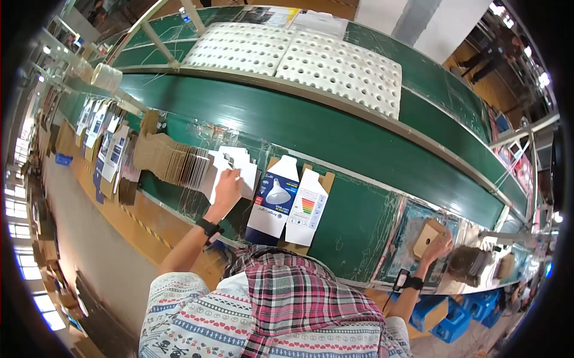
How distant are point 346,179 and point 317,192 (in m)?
0.123

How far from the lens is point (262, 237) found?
60.1cm

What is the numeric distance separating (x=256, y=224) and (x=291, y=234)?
0.393 ft

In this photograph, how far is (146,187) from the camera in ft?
2.253

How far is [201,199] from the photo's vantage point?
26.18 inches

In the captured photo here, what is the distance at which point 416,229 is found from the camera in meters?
0.597

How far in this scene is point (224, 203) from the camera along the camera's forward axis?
452 mm

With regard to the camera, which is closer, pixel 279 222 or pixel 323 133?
pixel 279 222

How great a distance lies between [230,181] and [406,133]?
67.1 centimetres

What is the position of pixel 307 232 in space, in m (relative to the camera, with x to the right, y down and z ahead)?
(0.082, 0.211, 0.609)

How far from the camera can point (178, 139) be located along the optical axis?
0.716 m

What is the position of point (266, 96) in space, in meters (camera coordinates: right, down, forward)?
(-0.069, -0.300, 0.692)

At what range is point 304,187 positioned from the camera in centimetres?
61.1

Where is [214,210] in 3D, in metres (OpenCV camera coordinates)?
(-0.175, 0.097, 0.435)

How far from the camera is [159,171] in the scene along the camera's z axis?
526mm

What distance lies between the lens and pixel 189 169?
0.553 meters

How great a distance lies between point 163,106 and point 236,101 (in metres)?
0.407

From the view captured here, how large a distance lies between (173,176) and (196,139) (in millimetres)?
221

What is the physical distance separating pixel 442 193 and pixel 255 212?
2.687ft

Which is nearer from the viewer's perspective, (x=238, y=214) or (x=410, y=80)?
(x=238, y=214)
